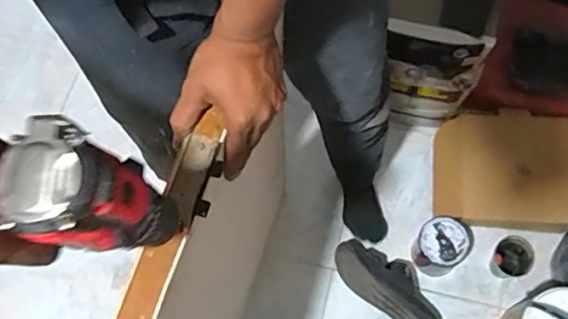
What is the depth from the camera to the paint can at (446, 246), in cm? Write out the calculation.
Edges: (411, 246), (473, 246)
Physical size across the view ≈ 14.0 cm
Apparent size = 473 - 411 = 62 px
Focal length ≈ 560 px
Distance = focal length * physical size / apparent size = 560 * 14.0 / 62 = 126.5 cm
